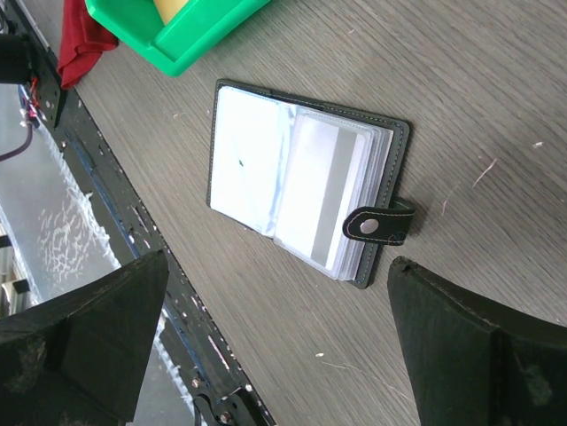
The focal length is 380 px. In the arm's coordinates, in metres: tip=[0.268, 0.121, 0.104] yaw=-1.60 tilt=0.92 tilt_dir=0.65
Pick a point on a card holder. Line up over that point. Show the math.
Card holder: at (377, 224)
Going straight down, the gripper lands at: (347, 236)
Error right in the image ≈ 0.012 m
Error up in the image ≈ 0.006 m
Image right, in the arm's axes = (cos(yaw), sin(yaw)) = (cos(-1.60), sin(-1.60)) = (-0.029, -1.000)
Image up, in the arm's axes = (-sin(yaw), cos(yaw)) = (1.000, -0.029)
Move = error right × image right + error up × image up = 0.012 × (-0.029, -1.000) + 0.006 × (1.000, -0.029) = (0.006, -0.012) m
Goal = tip + move = (0.268, 0.121) + (0.006, -0.012) = (0.274, 0.109) m
Length of the move = √(0.006² + (-0.012)²) = 0.013 m
Lined up to begin with (within 0.02 m)? 0.013 < 0.02, so yes
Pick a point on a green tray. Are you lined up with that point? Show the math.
Green tray: at (171, 44)
Going straight down, the gripper lands at: (347, 236)
Error right in the image ≈ -0.137 m
Error up in the image ≈ 0.109 m
Image right, in the arm's axes = (cos(yaw), sin(yaw)) = (cos(-1.60), sin(-1.60)) = (-0.029, -1.000)
Image up, in the arm's axes = (-sin(yaw), cos(yaw)) = (1.000, -0.029)
Move = error right × image right + error up × image up = -0.137 × (-0.029, -1.000) + 0.109 × (1.000, -0.029) = (0.113, 0.134) m
Goal = tip + move = (0.268, 0.121) + (0.113, 0.134) = (0.381, 0.255) m
Length of the move = √(0.113² + 0.134²) = 0.175 m
Lined up (within 0.02 m)? 0.175 ≥ 0.02, so no
